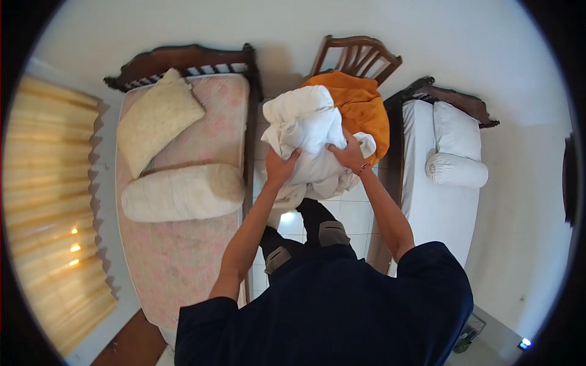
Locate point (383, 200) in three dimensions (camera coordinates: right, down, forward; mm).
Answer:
(242, 51, 445)

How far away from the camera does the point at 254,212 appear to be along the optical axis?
0.462 metres

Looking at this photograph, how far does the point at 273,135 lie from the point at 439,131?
1.157m

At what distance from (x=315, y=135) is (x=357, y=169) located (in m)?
0.158

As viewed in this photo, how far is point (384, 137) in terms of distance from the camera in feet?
3.133

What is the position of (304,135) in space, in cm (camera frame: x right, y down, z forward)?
(3.9, -12.8, 51.6)

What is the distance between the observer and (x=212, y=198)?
2.754ft

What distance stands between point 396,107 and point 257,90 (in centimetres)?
95.5

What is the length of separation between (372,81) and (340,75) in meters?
0.188

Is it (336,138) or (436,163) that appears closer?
(336,138)

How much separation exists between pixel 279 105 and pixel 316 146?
6.53 inches

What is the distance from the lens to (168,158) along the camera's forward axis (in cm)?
93.4

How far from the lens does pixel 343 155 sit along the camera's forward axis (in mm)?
528

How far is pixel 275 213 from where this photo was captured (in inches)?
59.48

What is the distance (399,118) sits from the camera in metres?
1.096

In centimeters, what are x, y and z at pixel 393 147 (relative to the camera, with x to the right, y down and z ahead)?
(74.4, -24.4, 119.2)

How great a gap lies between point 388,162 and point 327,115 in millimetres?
964

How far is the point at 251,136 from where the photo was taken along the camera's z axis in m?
1.067

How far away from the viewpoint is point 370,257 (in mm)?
1531
